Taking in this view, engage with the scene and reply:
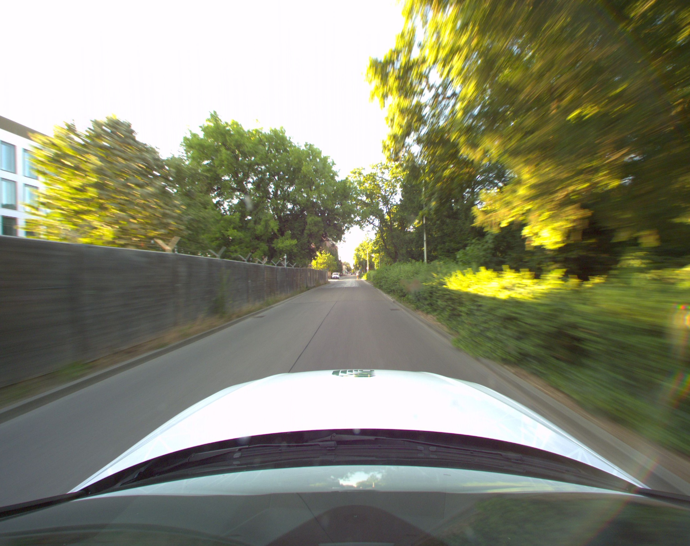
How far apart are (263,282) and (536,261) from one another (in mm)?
11989

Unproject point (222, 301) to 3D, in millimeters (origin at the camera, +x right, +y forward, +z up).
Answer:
(-4479, 9108, -1040)

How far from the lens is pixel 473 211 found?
5.52 m

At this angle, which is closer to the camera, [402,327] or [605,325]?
[605,325]

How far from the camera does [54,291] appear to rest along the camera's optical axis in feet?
13.6

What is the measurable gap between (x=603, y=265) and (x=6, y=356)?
13.0 meters

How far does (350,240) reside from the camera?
29.6 m

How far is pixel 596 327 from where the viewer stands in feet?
8.46

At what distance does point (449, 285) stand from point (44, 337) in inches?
311

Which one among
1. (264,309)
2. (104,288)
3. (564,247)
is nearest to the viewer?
(104,288)

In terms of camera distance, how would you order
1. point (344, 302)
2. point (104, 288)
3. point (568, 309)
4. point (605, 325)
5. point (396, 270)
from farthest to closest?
point (396, 270), point (344, 302), point (104, 288), point (568, 309), point (605, 325)

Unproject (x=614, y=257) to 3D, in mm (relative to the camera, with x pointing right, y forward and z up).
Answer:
(7381, 7194, 383)

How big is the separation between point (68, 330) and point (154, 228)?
4874 mm

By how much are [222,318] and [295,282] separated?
12.3 metres

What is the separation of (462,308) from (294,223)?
22.7 metres

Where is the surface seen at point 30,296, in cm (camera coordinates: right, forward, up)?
(-482, 390, -37)

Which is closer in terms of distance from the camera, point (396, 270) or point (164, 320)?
point (164, 320)

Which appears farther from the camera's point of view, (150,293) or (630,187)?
(150,293)

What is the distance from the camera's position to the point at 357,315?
9.71m

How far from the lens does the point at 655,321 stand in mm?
2129

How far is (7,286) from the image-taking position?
11.9ft

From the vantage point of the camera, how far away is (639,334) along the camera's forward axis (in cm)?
228

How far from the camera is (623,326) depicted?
7.66 ft
